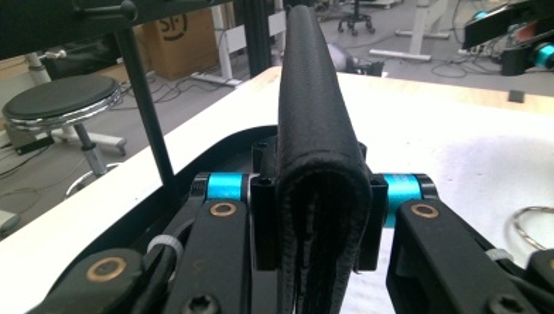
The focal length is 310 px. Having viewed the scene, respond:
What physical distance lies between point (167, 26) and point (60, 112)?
1524mm

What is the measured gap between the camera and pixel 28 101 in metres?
0.887

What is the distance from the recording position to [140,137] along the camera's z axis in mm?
1700

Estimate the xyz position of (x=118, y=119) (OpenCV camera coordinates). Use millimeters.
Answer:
(-998, -236, 1921)

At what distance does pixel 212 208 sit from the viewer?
0.246 ft

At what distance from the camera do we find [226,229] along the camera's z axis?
6.7 cm

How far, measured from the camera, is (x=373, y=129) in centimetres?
40.0

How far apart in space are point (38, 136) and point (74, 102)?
1118mm

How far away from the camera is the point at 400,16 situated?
3.565 m

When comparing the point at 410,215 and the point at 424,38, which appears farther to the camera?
the point at 424,38

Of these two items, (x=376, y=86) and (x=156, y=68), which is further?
(x=156, y=68)

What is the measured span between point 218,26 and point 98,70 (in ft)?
3.522

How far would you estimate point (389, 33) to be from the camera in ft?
10.163

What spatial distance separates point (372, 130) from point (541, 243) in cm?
20.6

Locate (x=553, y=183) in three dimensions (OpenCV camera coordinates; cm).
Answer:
(26.8, 2.5, 29.3)

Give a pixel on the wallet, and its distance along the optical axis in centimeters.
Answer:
(318, 132), 7.6 centimeters

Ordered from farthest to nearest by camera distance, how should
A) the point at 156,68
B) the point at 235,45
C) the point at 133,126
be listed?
1. the point at 156,68
2. the point at 235,45
3. the point at 133,126

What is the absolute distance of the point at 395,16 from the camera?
3594 millimetres
